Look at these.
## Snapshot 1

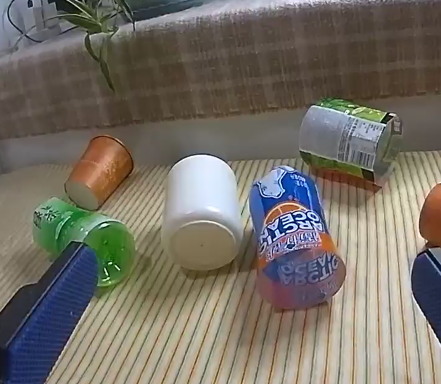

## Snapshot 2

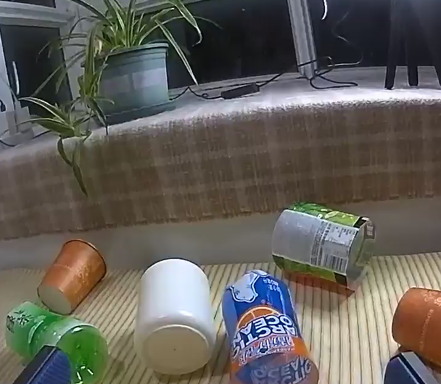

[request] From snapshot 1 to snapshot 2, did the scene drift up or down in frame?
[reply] down
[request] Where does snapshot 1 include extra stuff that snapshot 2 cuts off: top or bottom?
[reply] bottom
